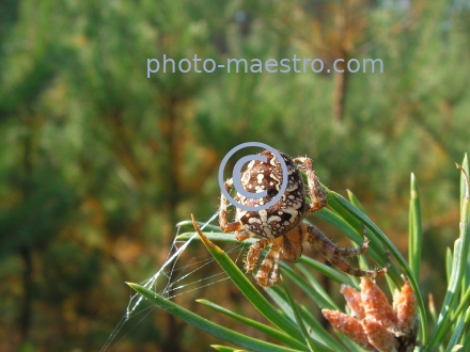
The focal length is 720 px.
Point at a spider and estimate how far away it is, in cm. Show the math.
Pixel: (283, 219)
Endpoints: (243, 176), (377, 276)
Size in pixels = √((377 − 243)² + (276 − 176)²) = 167 px
True size ≈ 2.6 cm
Depth = focal length × true size / size in pixels = 720 × 2.6 / 167 = 11.2 cm
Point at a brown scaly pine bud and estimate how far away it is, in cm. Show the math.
Pixel: (376, 317)
Endpoints: (323, 314), (416, 317)
Size in pixels = √((416 − 323)² + (317 − 314)²) = 93 px
True size ≈ 1.4 cm
Depth = focal length × true size / size in pixels = 720 × 1.4 / 93 = 10.8 cm
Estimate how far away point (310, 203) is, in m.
0.112
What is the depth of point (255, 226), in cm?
10.9
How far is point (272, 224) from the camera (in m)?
0.108
